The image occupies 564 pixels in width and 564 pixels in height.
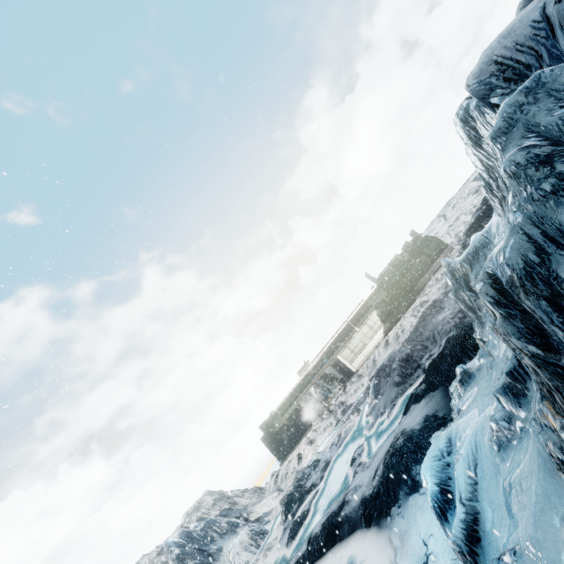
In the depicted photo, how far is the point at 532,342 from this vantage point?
323 centimetres

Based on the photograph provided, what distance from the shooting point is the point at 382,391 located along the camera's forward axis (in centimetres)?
1777

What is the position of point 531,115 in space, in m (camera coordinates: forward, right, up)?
(3.49, 3.10, 2.06)

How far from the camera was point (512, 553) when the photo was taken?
425 cm

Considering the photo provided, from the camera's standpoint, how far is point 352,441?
18422 mm

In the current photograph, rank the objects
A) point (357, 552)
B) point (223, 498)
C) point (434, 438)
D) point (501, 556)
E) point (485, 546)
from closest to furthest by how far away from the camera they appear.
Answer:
point (501, 556), point (485, 546), point (434, 438), point (357, 552), point (223, 498)

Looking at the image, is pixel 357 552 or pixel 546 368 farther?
pixel 357 552

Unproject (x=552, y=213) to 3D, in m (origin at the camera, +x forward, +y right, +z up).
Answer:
(3.05, 2.92, 0.74)

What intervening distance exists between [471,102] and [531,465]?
6.20 m

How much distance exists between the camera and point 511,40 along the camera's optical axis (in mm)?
4227

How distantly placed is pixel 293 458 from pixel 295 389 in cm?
892

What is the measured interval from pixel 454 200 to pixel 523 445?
62.0 metres

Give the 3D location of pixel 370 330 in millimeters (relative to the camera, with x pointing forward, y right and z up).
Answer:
(33406, 10492, -5690)

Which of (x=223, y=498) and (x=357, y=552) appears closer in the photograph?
(x=357, y=552)

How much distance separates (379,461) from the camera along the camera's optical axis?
11062 mm

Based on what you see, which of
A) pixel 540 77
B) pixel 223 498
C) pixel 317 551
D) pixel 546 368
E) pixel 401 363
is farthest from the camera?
pixel 223 498

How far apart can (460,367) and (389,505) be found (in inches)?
185

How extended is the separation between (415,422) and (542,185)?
944 cm

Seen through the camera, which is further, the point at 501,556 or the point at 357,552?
the point at 357,552

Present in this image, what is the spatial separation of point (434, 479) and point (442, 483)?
19 cm

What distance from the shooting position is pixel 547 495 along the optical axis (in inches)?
157

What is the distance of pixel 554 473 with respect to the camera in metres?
3.97

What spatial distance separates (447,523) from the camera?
19.3ft
